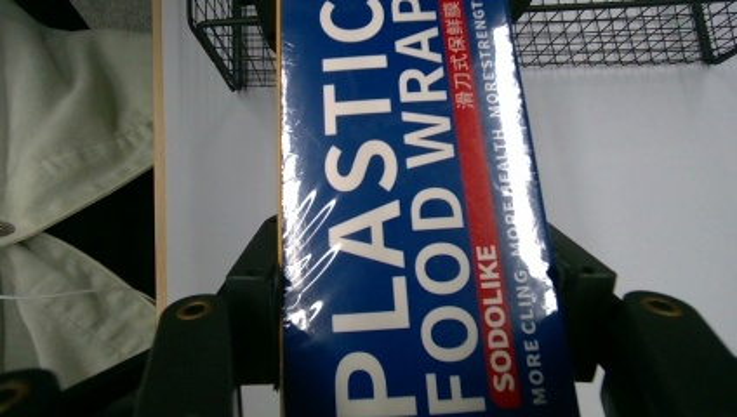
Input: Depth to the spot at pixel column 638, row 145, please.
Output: 28.2cm
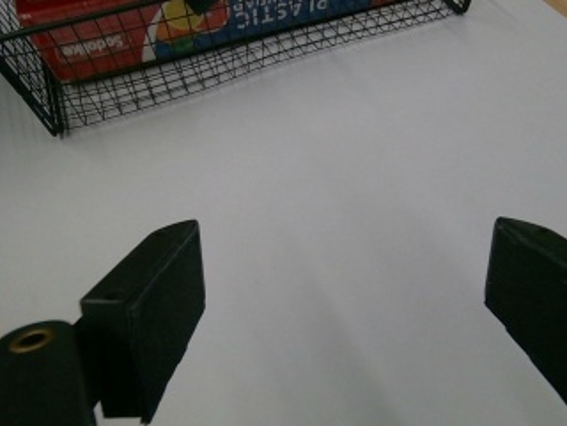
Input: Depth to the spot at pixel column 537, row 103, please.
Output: 29.5cm
